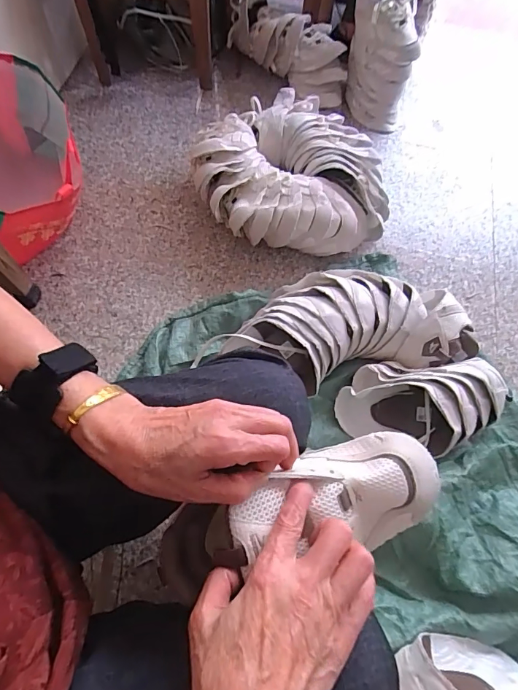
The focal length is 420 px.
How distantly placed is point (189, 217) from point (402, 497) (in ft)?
2.435

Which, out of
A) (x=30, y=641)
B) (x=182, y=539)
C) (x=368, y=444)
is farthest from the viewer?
(x=368, y=444)

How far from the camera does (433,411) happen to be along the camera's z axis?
2.346 feet

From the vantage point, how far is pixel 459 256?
0.891m

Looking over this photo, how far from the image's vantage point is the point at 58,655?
279 millimetres

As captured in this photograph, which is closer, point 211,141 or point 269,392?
point 269,392

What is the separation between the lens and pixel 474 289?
0.866 m

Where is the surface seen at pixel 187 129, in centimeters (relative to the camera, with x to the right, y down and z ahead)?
(-16.9, -50.8, 98.7)

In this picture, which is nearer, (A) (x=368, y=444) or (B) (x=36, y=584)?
(B) (x=36, y=584)

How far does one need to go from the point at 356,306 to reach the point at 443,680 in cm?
51.9

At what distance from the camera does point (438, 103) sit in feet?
3.605

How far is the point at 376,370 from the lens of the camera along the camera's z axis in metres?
0.726

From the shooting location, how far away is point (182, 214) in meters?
0.911

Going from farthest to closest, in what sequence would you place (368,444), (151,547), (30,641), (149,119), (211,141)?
(149,119) → (211,141) → (151,547) → (368,444) → (30,641)

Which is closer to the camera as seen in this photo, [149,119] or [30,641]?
[30,641]

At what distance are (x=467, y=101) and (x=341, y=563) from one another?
131.7 cm

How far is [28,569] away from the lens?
0.288 metres

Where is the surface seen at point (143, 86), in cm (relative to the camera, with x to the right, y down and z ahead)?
(-28.5, -63.8, 103.2)

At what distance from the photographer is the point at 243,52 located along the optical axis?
1.026 metres

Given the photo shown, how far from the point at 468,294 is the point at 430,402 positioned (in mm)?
287

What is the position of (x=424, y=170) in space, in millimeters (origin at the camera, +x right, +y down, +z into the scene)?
(385, -407, 975)

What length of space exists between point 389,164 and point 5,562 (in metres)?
1.001

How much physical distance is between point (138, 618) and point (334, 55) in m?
1.108
